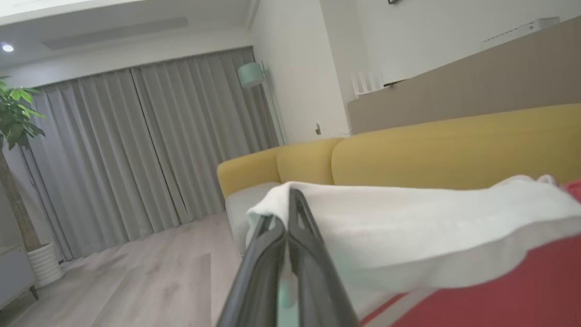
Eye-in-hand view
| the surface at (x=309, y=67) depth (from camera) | 2.0 meters. |
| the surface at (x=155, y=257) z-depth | 2.2 meters. |
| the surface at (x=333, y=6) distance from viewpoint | 1.7 meters. |
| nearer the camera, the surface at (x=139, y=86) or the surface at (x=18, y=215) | The surface at (x=18, y=215). |
